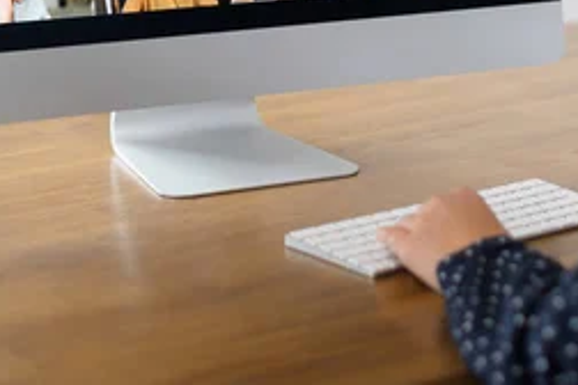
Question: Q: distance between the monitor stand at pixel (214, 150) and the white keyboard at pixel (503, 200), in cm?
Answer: 32 cm.

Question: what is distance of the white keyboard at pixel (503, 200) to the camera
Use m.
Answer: 2.17 m.

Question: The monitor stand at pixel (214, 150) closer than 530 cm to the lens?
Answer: Yes.

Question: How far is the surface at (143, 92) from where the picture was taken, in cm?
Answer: 226 cm.

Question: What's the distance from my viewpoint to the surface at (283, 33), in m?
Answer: 2.31 m.

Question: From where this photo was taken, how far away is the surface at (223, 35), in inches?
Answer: 90 in.

